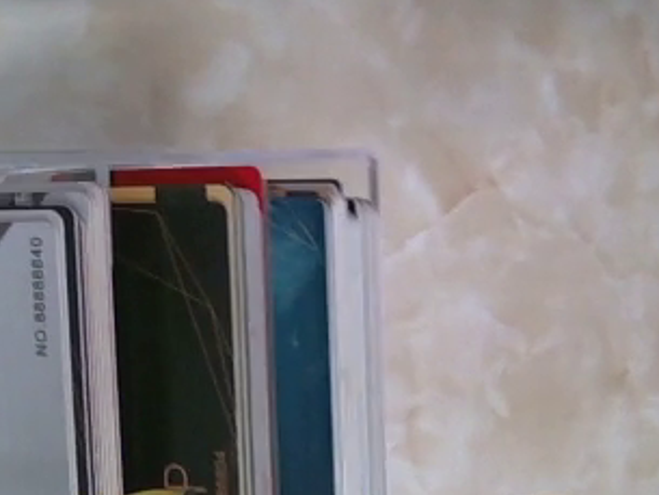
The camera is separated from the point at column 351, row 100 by 288 mm.
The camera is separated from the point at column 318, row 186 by 182 mm.
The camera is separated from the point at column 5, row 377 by 182 mm.
